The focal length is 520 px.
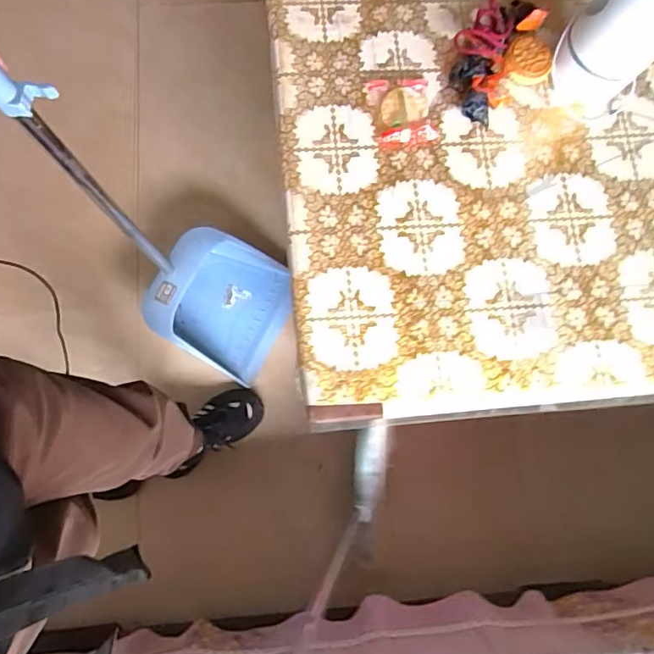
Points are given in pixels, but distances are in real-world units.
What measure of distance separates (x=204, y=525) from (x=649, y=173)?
104.2 centimetres

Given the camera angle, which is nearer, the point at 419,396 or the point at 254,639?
the point at 419,396

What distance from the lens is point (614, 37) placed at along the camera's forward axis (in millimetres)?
671

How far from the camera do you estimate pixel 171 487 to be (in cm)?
117.9

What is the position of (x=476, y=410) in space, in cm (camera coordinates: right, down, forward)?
(19.7, 10.7, 71.6)

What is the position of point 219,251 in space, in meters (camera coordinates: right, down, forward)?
(-0.233, -0.167, 1.106)

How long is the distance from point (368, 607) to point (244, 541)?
32.7 centimetres

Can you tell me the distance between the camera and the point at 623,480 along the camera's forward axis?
0.944m

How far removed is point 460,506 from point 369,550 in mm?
178

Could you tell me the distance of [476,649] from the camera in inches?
29.83

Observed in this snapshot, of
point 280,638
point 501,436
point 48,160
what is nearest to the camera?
point 280,638

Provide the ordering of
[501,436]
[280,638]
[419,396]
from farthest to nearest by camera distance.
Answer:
1. [501,436]
2. [280,638]
3. [419,396]

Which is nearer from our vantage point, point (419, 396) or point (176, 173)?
point (419, 396)

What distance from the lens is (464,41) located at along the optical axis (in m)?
0.737

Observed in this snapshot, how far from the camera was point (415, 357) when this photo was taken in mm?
714

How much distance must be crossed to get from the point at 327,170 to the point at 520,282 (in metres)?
0.316

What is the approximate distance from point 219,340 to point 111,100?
0.694 m

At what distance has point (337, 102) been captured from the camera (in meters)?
0.752

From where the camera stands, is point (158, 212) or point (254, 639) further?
point (158, 212)

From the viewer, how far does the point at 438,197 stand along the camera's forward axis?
74.8 centimetres

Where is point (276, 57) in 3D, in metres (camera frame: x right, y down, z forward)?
(-0.077, -0.413, 0.752)

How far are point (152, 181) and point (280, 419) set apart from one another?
24.78 inches

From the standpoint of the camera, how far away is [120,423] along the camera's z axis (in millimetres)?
632
